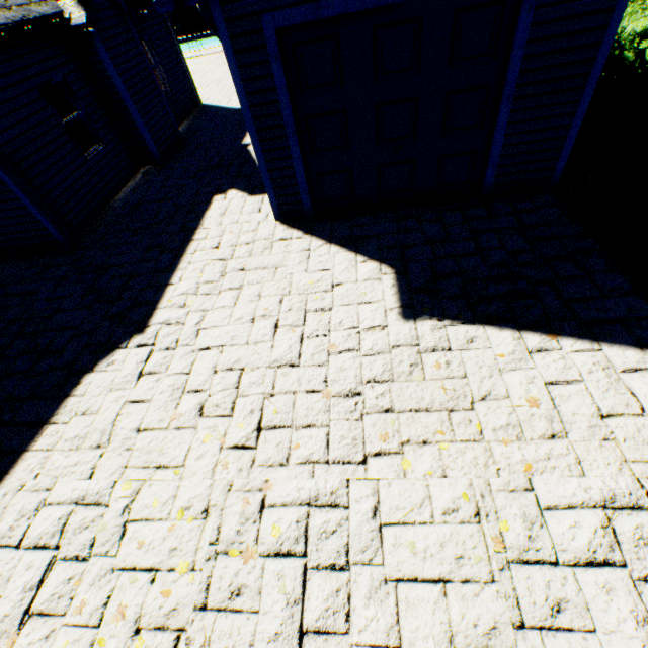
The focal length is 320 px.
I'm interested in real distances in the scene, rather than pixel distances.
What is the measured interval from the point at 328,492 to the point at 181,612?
1528mm

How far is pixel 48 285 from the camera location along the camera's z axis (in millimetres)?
6418

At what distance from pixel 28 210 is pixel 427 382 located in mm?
8345

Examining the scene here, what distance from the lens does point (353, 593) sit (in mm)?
2625

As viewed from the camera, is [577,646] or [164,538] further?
[164,538]

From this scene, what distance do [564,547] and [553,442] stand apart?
2.85 feet

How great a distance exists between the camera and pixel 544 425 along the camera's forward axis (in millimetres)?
3229

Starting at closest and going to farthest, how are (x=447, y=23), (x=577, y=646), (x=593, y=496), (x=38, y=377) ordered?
(x=577, y=646), (x=593, y=496), (x=447, y=23), (x=38, y=377)

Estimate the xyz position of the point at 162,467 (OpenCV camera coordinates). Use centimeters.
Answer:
(-179, 158, 358)

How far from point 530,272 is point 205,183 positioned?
768 cm

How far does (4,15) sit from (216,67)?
52.4ft

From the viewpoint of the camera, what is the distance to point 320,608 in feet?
8.54

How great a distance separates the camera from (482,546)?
269cm

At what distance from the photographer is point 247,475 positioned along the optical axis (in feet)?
11.1

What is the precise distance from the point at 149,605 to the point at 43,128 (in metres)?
8.94

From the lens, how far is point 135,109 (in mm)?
8859

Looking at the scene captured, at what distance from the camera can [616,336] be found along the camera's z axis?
12.2ft

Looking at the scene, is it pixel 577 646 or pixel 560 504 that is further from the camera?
pixel 560 504

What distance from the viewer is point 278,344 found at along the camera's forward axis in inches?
176

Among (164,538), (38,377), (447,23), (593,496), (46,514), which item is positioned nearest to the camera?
(593,496)

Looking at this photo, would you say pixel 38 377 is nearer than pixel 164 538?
No

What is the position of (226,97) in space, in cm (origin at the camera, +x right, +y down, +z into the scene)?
(-421, -976, 1397)

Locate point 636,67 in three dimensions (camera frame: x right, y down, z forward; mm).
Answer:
(6639, -5456, 6887)
